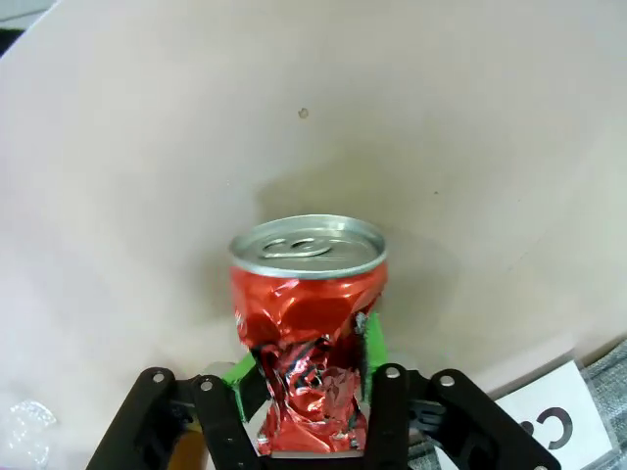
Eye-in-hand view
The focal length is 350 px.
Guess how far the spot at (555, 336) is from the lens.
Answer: About 18.3 centimeters
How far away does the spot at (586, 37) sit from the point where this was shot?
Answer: About 10.9 centimeters
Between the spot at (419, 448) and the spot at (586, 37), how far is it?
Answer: About 25.9 centimeters
